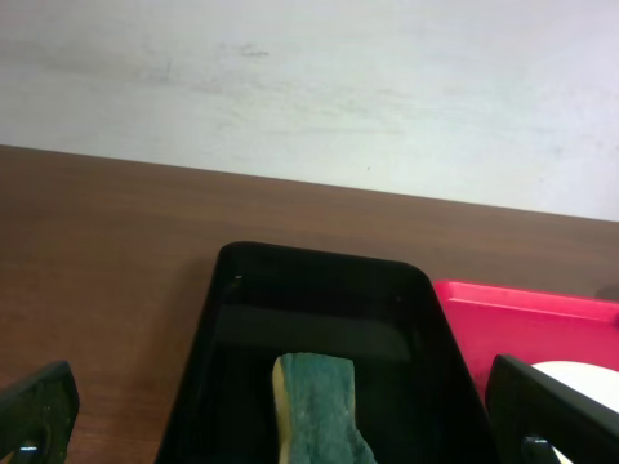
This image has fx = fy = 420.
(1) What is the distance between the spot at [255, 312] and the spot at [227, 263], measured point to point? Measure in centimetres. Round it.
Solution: 5 centimetres
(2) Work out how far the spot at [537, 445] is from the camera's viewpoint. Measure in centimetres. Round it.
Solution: 8 centimetres
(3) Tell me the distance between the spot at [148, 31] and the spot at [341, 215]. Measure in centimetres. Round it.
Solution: 34 centimetres
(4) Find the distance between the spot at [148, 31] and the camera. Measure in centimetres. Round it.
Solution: 52 centimetres
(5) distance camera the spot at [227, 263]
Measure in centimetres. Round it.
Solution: 37 centimetres
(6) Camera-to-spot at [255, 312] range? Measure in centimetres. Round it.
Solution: 36 centimetres
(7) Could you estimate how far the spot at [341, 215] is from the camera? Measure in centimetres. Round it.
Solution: 56 centimetres
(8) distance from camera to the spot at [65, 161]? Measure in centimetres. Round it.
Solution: 56 centimetres
